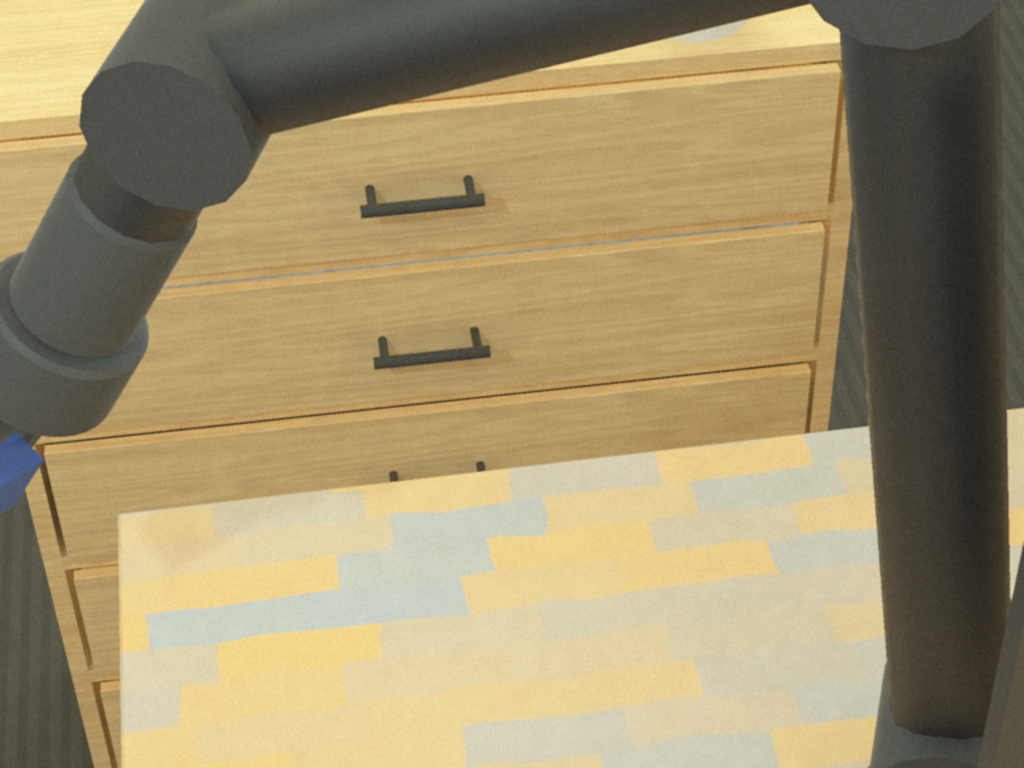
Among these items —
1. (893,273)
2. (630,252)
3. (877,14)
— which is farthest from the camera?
(630,252)

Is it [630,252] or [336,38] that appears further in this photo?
[630,252]

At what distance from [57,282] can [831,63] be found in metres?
0.947

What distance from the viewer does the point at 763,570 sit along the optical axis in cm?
125.5

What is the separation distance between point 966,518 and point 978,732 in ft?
0.461

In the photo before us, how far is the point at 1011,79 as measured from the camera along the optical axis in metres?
3.145

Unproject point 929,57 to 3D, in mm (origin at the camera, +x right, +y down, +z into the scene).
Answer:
(146, -114, 752)

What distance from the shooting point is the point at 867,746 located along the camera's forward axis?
3.806 ft

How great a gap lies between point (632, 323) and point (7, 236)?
0.541 meters

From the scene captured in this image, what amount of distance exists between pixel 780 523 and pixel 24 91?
762 millimetres

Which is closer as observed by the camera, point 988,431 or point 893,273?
point 893,273

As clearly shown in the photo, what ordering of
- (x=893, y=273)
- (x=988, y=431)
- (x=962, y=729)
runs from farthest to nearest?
(x=962, y=729) → (x=988, y=431) → (x=893, y=273)

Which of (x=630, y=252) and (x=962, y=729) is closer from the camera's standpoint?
(x=962, y=729)

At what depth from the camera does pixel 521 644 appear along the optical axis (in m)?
1.218

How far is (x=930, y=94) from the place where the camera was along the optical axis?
2.501ft

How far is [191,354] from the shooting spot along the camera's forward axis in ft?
6.071

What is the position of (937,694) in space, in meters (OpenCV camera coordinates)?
(0.193, 0.140, 0.973)

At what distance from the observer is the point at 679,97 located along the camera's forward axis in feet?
5.698

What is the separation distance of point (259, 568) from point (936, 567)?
0.478 meters

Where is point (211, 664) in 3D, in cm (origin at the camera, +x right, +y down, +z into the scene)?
(-16.9, 15.8, 121.2)

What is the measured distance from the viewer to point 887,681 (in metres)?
1.050

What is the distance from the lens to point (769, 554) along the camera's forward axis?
126.4 cm

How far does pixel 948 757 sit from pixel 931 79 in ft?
1.189
